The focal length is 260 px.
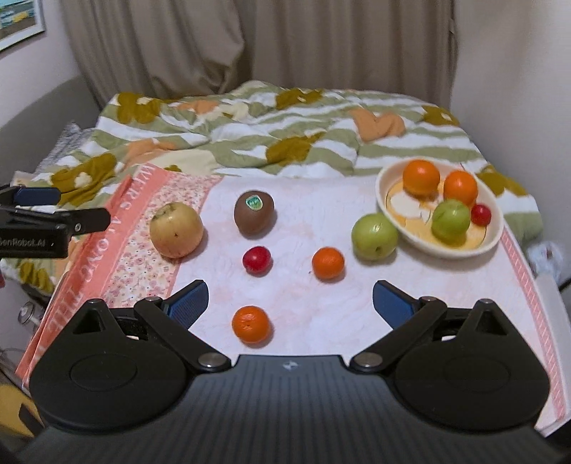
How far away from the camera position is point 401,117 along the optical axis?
0.897 meters

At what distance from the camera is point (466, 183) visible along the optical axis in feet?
1.069

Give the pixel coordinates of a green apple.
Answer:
[374,236]

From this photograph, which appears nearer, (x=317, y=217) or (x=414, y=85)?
(x=317, y=217)

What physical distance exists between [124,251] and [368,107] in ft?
3.482

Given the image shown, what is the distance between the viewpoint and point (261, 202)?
33.8 centimetres

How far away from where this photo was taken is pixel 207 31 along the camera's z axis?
1.020 m

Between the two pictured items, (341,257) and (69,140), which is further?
(69,140)

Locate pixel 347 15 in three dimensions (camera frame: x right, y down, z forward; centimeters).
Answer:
(28.9, -101.6, 101.4)

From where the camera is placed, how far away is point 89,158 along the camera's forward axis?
85.6cm

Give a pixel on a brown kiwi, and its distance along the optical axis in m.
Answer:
[254, 213], 0.331 m

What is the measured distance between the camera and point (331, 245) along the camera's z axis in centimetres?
32.8

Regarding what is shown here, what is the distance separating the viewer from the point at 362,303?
26.9 cm

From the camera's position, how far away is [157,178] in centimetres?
47.8

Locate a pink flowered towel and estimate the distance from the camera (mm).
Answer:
(142, 257), 334 mm

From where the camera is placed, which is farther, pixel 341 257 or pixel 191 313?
pixel 341 257

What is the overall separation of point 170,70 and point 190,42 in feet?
0.615

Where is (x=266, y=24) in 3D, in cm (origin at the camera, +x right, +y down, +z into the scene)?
(-11.3, -98.2, 107.3)

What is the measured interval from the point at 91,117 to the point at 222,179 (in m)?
1.439

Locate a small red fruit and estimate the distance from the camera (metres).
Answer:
[256, 259], 0.296 metres

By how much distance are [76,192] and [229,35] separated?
97.7 cm

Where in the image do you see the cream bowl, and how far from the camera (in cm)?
(445, 250), 26.5 cm

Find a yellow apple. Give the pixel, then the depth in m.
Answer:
[176, 230], 0.300 m
